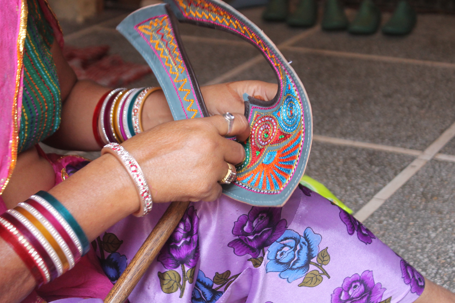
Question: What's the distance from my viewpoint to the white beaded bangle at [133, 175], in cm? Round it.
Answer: 64

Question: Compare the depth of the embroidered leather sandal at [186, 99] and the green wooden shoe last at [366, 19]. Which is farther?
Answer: green wooden shoe last

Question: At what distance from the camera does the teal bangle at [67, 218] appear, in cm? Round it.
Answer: 62

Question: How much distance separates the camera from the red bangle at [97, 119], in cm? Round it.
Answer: 83

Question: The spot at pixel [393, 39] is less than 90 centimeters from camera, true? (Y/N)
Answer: N

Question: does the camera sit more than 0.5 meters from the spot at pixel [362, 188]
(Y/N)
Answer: Y

